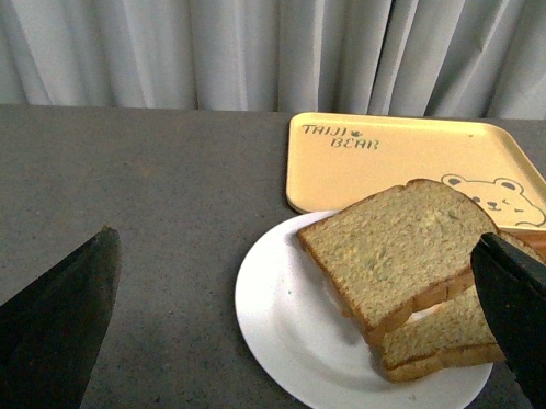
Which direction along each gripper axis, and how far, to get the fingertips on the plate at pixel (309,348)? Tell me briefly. It's 0.035 m right, 0.234 m down and 0.141 m forward.
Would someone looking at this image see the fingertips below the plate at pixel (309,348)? No.
